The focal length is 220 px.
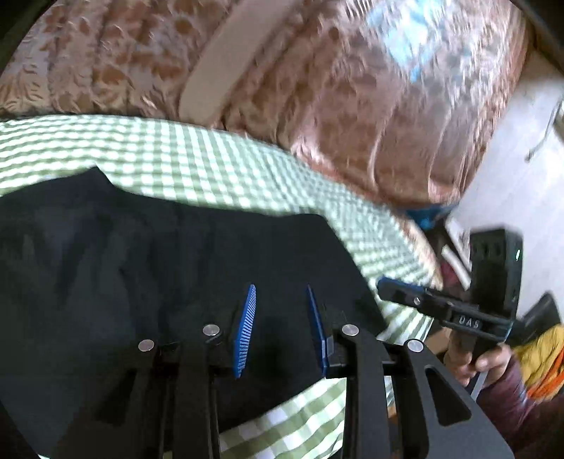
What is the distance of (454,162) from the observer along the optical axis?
1.918 feet

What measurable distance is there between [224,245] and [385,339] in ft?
0.839

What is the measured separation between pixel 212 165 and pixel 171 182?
3.77 inches

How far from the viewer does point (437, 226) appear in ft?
2.703

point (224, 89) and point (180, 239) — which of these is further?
point (224, 89)

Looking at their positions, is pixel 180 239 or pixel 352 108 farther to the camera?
pixel 352 108

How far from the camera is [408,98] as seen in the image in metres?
0.421

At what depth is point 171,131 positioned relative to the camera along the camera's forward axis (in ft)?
1.088

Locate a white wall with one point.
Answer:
(511, 176)

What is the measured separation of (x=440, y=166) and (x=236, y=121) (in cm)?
71.1

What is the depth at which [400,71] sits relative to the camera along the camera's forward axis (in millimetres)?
348

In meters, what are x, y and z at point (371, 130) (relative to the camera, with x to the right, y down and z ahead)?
(0.232, -0.275, 0.482)

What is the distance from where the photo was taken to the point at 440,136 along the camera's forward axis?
0.429m

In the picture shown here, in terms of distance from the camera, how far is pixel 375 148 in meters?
0.540

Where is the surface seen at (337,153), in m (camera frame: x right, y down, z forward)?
(0.154, -0.232, 0.566)

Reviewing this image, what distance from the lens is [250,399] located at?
13.3 centimetres

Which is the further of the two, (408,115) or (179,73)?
(408,115)

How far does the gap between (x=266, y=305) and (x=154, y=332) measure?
10.7 cm
